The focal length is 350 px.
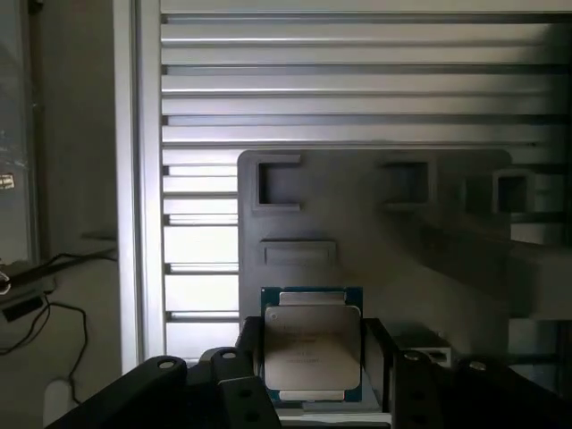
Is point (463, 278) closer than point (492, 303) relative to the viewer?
Yes

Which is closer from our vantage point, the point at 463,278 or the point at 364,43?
the point at 463,278

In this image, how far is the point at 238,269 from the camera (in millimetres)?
275

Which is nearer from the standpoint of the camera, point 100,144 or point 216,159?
point 216,159

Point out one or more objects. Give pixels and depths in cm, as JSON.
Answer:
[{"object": "cpu", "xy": [311, 343], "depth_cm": 13.8}]

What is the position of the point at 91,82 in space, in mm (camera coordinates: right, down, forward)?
(-597, -419, 1072)

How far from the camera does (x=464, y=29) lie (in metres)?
0.27

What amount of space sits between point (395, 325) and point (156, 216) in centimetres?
20.8

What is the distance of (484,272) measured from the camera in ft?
0.57

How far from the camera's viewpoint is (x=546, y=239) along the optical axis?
28.2 centimetres

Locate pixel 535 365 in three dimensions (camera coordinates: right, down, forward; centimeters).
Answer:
(20.5, 12.0, 28.5)

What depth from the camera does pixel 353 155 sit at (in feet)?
0.89

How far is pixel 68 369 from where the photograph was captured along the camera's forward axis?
1.12 m

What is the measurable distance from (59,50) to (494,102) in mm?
1250

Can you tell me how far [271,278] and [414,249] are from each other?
113mm

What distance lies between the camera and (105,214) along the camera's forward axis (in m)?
1.08

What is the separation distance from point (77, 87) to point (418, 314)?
46.97 inches

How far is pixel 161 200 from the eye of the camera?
0.915ft
